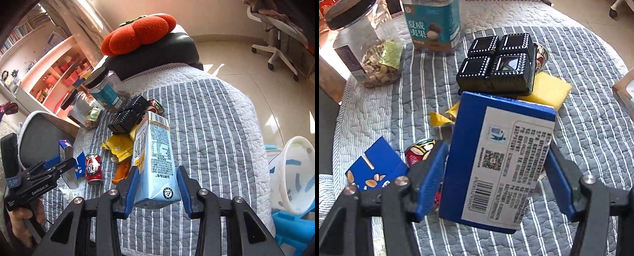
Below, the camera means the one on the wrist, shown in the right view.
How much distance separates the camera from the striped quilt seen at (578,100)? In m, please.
Somewhere near 0.304 m.
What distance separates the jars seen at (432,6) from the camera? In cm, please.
Its depth is about 22.7 cm.
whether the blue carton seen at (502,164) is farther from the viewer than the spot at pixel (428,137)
no
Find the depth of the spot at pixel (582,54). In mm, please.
The camera is 341 mm from the spot at pixel (582,54).
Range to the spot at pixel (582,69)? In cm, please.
That's 32.8 cm.
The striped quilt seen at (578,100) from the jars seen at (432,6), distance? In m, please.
Around 0.297 m, point to point.
